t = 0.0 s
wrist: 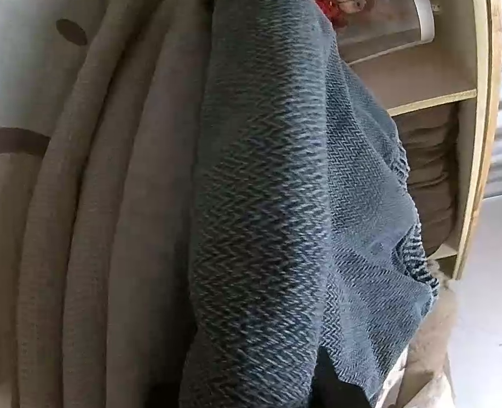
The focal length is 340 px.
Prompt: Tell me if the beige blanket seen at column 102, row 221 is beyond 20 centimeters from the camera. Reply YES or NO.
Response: NO

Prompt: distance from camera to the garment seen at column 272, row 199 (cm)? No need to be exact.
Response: Around 8 centimeters.

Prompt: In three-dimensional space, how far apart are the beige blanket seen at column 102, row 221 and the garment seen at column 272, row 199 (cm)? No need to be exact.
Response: Roughly 6 centimeters.

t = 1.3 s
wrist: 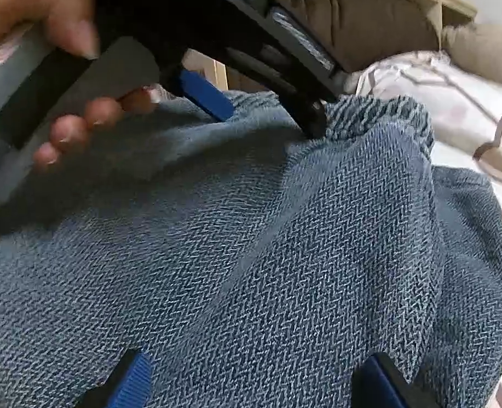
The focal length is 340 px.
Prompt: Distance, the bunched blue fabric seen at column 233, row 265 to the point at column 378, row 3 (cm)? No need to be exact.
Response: 67 centimeters or so.

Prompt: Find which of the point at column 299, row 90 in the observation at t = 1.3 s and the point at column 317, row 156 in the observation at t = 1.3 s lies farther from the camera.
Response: The point at column 317, row 156 in the observation at t = 1.3 s is more distant.

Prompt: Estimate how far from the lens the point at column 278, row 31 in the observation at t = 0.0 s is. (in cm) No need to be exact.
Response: The depth is 10 centimeters.

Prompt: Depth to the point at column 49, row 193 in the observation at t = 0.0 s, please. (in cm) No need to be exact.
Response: Around 11 centimeters.

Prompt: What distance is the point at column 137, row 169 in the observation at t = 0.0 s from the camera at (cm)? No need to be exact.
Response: The camera is 10 centimeters from the point at column 137, row 169 in the observation at t = 0.0 s.

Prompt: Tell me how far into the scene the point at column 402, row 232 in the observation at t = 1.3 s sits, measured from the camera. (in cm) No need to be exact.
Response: The point at column 402, row 232 in the observation at t = 1.3 s sits about 12 centimeters away.

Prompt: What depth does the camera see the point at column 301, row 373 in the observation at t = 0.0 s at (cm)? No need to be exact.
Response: About 7 centimeters.

